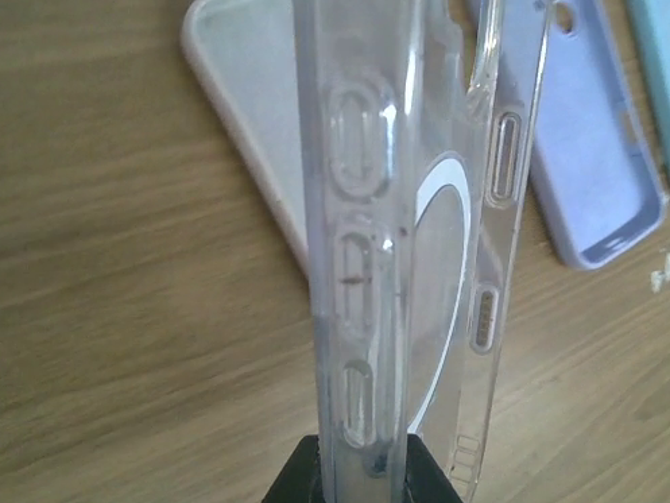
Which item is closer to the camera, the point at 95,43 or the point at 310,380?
the point at 95,43

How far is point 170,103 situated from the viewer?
0.18 metres

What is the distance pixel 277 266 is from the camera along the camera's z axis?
19.1 cm

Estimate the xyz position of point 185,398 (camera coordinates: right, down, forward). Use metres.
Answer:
(-0.049, 0.049, 0.175)

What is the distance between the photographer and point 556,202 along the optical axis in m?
0.24

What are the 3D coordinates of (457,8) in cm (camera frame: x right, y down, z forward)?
(5.4, -10.6, 23.3)

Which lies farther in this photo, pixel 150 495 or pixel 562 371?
pixel 562 371

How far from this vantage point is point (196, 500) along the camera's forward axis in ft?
0.57

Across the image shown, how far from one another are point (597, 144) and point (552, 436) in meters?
0.15

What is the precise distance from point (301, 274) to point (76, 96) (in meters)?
0.09

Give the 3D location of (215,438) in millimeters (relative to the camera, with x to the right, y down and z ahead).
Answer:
(-40, 63, 178)

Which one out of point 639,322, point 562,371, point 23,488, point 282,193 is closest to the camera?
point 23,488

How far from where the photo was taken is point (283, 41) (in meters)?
0.20

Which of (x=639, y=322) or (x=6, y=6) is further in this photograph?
(x=639, y=322)

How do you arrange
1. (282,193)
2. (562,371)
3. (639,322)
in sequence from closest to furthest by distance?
(282,193), (562,371), (639,322)

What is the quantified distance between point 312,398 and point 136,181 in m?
0.10

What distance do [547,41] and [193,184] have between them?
185 millimetres

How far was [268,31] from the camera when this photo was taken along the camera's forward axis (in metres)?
0.19

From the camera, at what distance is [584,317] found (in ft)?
0.85

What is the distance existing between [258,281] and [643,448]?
237 millimetres

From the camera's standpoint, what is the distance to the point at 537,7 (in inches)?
9.93

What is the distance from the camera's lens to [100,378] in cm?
16.4

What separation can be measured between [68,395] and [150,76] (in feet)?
0.34
